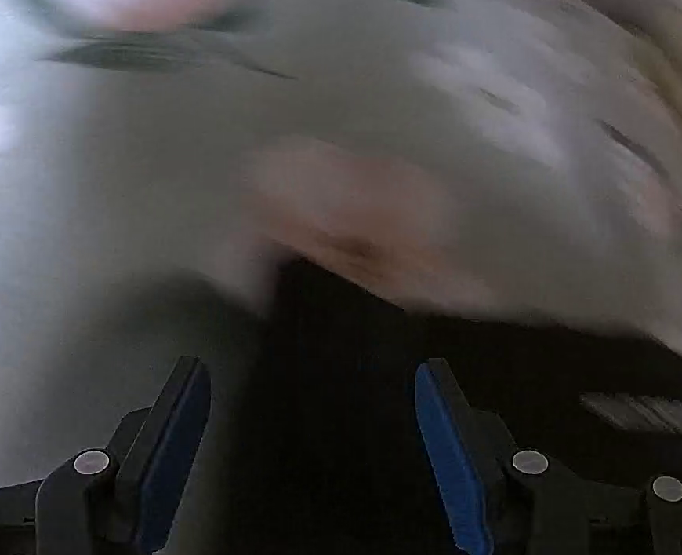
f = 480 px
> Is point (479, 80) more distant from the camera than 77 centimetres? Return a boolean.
false
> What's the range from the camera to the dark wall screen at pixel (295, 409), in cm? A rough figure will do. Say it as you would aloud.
dark wall screen not found
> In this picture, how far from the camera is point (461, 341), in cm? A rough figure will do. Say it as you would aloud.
thirty-three centimetres
